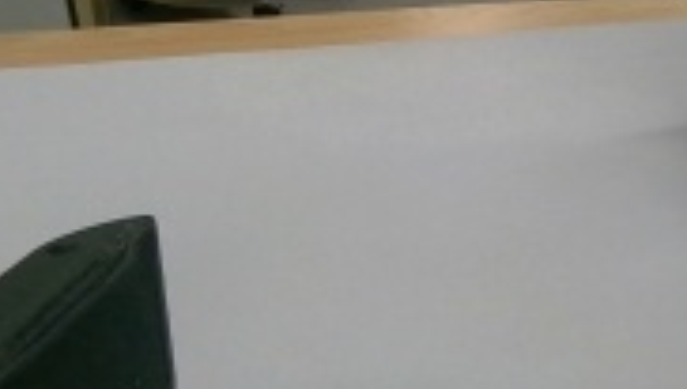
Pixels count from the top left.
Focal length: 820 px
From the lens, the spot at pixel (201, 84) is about 15 in away.
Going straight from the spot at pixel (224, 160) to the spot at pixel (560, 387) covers 7 in.
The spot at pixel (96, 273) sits 3 in from the camera.
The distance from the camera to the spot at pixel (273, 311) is 10 in.
